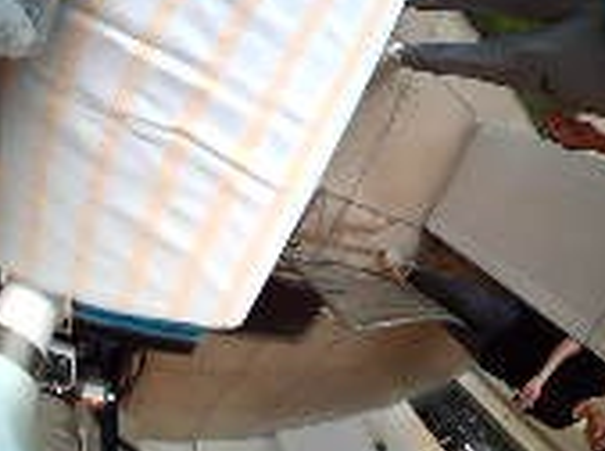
camera range to the point at (513, 295)	124.3 cm
measured depth of the point at (474, 119)	145.2 cm
nearer item, the point at (510, 263) vs the point at (259, 334)	the point at (259, 334)
the point at (295, 202) range from camera	32.5 cm
